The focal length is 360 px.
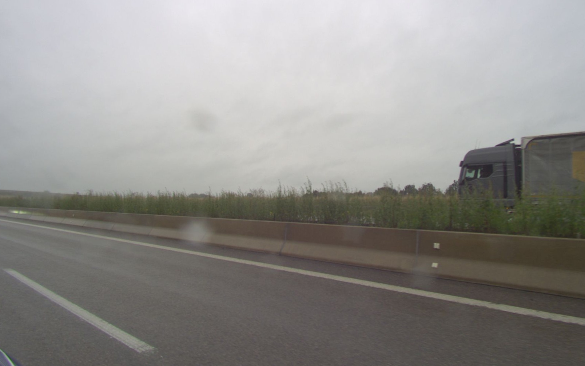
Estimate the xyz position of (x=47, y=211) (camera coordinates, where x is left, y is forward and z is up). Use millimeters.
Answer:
(15384, 23343, -1746)

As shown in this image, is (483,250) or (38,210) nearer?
(483,250)

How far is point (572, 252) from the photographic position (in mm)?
5249

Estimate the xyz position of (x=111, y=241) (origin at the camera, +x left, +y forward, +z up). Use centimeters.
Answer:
(633, 1292, -201)

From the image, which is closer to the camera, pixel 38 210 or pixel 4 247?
pixel 4 247

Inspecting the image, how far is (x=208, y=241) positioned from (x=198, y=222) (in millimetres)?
973

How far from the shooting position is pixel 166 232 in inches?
516

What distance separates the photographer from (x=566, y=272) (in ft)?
16.9

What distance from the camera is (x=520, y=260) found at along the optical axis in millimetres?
5710

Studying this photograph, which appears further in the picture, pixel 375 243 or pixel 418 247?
pixel 375 243

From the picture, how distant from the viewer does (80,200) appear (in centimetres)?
2131

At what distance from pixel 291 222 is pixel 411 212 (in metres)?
3.80

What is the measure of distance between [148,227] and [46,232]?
630 centimetres

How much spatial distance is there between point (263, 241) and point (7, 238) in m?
11.4

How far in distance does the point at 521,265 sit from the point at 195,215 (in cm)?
1034

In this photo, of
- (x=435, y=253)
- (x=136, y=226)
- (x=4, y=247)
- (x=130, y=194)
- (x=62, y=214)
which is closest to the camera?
(x=435, y=253)

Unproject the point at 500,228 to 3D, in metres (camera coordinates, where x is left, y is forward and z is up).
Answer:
(-4.03, 6.91, -0.85)

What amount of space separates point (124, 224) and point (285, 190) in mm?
8816

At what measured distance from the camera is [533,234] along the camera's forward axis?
6305 millimetres

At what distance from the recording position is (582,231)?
5812 millimetres

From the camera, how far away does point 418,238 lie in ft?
22.3

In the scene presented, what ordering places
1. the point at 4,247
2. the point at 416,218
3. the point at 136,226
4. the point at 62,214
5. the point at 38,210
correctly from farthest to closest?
the point at 38,210, the point at 62,214, the point at 136,226, the point at 4,247, the point at 416,218

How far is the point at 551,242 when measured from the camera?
542 centimetres
